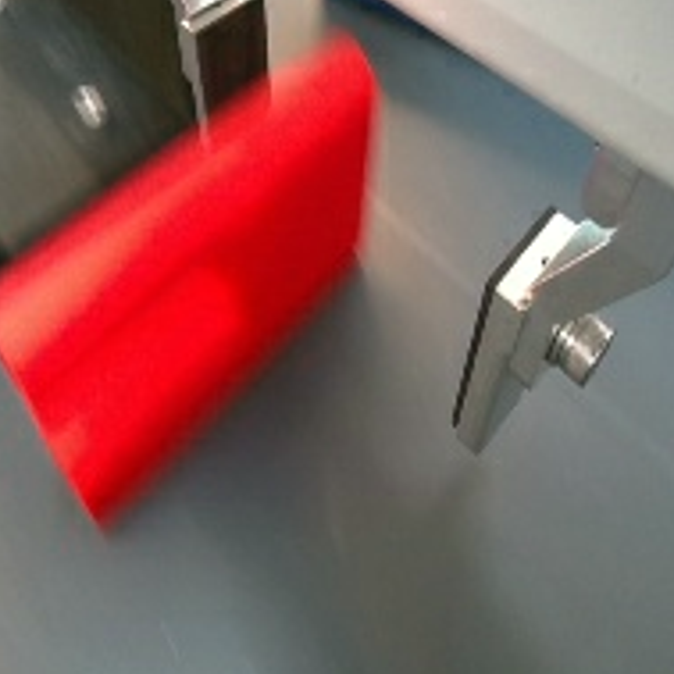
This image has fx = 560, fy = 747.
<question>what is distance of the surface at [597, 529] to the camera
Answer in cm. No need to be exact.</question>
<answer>14cm.</answer>
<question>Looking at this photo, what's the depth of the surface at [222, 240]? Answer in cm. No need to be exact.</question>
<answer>13cm.</answer>
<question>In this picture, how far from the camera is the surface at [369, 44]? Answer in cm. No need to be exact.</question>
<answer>24cm.</answer>
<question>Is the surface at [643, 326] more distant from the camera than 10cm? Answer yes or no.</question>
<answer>Yes.</answer>
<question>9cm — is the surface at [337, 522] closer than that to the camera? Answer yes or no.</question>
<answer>No.</answer>
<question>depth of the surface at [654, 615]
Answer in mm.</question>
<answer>133mm.</answer>
